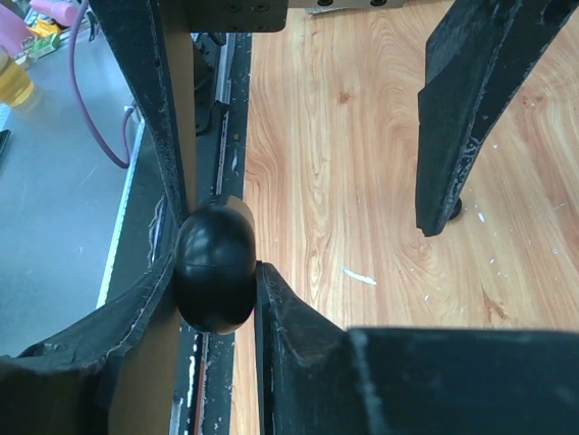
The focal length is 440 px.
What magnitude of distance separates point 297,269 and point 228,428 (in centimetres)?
14.3

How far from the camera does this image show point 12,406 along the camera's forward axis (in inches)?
1.55

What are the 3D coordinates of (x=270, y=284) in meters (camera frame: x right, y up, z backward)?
(-0.005, -0.018, -0.115)

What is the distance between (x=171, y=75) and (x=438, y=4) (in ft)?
1.553

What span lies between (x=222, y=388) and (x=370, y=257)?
0.166 metres

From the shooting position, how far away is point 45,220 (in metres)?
0.560

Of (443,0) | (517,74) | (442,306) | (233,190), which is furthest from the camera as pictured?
(443,0)

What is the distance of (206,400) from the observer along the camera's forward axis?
1.201 feet

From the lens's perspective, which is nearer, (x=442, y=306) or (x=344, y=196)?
(x=442, y=306)

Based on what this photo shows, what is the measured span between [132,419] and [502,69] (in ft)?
0.415

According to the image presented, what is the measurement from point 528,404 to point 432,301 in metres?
0.327

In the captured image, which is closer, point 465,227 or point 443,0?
point 465,227

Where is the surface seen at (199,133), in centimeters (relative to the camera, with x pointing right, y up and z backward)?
(-11.2, 10.4, -53.0)

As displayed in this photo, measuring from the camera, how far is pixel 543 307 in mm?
318

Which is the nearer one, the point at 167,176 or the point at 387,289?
the point at 167,176

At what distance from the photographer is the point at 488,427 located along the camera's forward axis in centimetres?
3.2

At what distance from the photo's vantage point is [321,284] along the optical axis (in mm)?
381

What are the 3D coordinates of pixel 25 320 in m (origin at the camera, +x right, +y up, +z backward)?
(-0.308, -0.120, -0.475)

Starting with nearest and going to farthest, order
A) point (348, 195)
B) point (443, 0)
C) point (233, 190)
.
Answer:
point (348, 195), point (233, 190), point (443, 0)

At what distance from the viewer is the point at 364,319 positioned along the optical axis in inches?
13.91

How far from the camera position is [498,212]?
14.29 inches

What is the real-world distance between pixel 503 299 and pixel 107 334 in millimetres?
313

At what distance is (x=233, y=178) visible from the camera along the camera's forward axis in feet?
1.589
